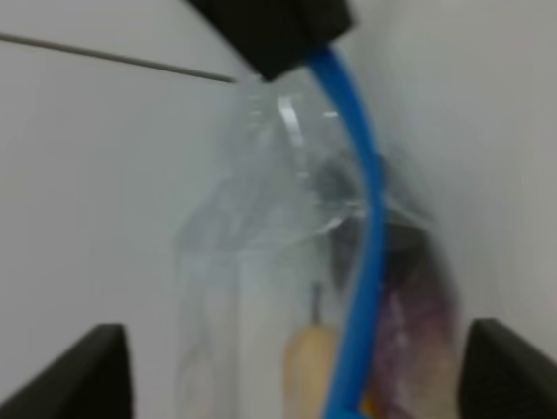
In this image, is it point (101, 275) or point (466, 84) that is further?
point (101, 275)

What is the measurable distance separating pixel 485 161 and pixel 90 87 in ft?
0.913

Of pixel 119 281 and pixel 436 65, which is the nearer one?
pixel 436 65

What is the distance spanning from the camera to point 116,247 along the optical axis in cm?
38.3

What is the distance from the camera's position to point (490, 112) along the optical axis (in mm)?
225

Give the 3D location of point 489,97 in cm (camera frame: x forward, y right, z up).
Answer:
(22.7, 7.8, 4.2)

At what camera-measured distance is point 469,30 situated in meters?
0.238

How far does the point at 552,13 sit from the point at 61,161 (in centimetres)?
29.5

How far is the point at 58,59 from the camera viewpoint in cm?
40.5

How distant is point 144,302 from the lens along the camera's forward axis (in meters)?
0.378

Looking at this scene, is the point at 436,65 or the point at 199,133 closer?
the point at 436,65

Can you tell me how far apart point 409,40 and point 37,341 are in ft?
0.861

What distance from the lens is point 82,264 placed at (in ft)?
1.221

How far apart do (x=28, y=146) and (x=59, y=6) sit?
10.7 cm

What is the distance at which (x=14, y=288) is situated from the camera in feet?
1.167

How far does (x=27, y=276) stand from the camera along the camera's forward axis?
1.181ft

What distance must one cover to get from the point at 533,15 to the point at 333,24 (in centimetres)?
11.9

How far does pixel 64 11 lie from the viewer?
420 millimetres

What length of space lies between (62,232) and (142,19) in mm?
168

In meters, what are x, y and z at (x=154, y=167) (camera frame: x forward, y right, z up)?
(0.406, -0.084, 0.028)

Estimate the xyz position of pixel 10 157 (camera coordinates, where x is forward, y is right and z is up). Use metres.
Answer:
(0.378, -0.166, 0.032)
